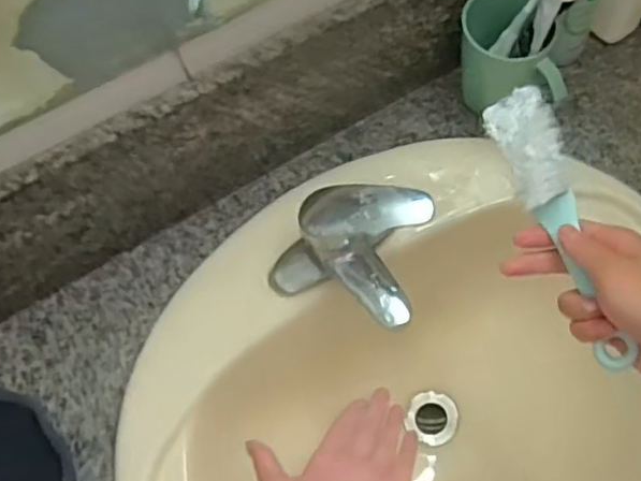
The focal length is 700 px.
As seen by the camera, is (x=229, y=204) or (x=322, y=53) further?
(x=229, y=204)

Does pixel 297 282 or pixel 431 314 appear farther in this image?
pixel 431 314

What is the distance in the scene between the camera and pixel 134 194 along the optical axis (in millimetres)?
624

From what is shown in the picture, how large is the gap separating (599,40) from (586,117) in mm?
93

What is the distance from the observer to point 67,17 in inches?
18.75

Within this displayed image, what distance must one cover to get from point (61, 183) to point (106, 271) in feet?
0.432

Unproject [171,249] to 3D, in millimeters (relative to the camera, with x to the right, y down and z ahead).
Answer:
(-132, 10, 682)

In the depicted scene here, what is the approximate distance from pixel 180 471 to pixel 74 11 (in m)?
0.349

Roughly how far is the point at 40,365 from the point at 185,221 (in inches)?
6.83

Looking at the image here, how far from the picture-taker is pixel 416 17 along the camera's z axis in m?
0.622

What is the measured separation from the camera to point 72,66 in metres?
0.507

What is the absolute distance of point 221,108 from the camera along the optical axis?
59.2cm

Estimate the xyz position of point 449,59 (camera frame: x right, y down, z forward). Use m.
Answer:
(0.129, -0.178, 0.690)

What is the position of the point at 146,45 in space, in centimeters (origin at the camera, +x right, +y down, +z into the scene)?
(-11.4, -13.2, 51.9)

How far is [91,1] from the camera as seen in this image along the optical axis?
0.472m

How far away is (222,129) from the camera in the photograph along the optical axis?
0.614 metres

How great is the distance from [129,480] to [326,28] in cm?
39.5

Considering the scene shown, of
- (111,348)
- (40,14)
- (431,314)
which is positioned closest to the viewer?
(40,14)

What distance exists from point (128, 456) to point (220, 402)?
0.270ft

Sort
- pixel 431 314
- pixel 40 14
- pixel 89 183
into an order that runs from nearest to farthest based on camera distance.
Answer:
pixel 40 14 < pixel 89 183 < pixel 431 314

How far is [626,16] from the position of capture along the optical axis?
675 mm

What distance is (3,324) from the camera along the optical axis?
673mm

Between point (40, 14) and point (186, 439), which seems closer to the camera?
point (40, 14)
